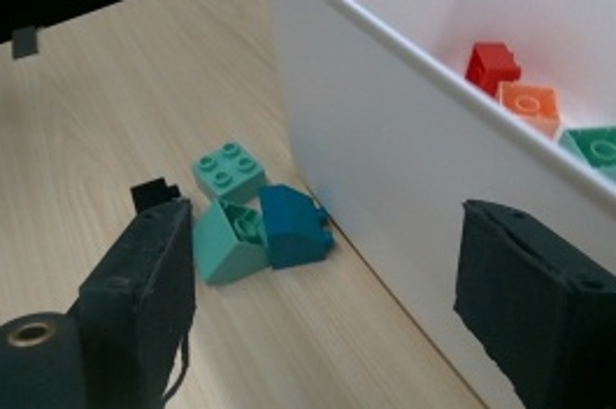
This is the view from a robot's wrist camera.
Prompt: Looking at the teal brick at (x=231, y=175), how wide is it (centimetres)? Digits only.
Response: 3.6

